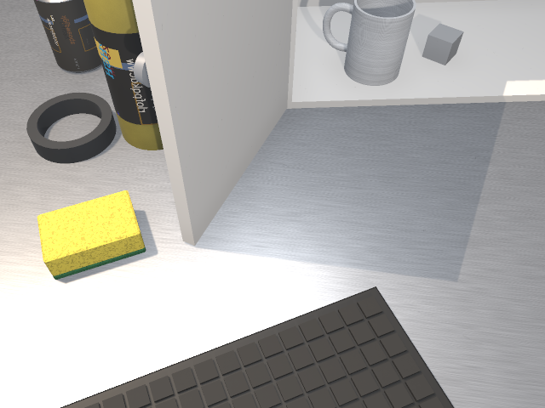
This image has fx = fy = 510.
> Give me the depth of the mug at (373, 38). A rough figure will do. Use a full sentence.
The distance between the lens and the mug at (373, 38) is 60 centimetres.
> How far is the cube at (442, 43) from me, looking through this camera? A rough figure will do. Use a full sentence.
Along the camera's viewing axis, the cube at (442, 43) is 66 centimetres out.
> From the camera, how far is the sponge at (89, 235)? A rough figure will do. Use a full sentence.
The depth of the sponge at (89, 235) is 47 centimetres.
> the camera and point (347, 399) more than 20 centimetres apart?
Yes
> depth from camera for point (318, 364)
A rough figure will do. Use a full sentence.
Point (318, 364) appears at a camera distance of 42 centimetres.
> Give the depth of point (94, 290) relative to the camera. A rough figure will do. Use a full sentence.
The estimated depth of point (94, 290) from the camera is 47 centimetres.
